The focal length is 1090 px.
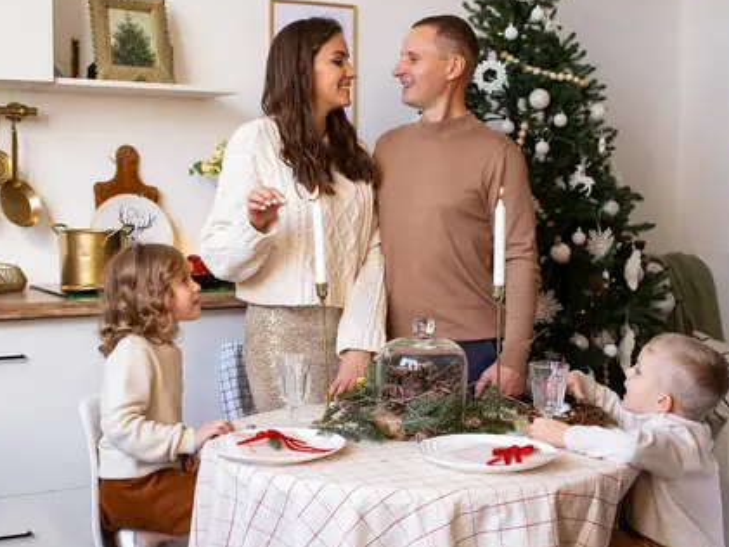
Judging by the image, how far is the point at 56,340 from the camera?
107 inches

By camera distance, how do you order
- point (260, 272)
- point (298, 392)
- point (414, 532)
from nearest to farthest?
point (414, 532) < point (298, 392) < point (260, 272)

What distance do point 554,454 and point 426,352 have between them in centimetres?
36

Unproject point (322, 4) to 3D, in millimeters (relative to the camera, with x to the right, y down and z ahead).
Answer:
(-140, -903, 3675)

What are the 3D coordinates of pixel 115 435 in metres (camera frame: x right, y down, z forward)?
(-0.50, 0.32, 2.16)

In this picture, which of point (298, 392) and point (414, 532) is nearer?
point (414, 532)

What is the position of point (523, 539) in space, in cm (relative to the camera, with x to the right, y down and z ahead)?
(25, 41, 170)

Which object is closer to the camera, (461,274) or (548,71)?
(461,274)

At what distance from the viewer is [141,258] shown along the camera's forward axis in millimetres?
2256

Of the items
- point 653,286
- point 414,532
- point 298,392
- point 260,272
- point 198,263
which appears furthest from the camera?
point 653,286

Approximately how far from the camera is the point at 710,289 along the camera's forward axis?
4.00m

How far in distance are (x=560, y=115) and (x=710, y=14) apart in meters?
1.26

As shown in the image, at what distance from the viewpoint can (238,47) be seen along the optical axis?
3552 mm

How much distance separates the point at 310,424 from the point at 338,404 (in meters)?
0.10

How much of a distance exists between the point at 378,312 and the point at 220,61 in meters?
1.31

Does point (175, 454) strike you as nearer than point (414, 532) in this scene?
No

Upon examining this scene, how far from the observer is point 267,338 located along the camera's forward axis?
2.56m

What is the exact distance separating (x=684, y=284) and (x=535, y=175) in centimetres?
83

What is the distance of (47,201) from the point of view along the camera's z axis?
3.28 metres

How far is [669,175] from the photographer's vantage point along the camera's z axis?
4493mm

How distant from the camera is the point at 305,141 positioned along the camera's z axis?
8.41 feet

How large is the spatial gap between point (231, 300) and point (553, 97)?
1309 millimetres

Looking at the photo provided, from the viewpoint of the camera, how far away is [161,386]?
224cm
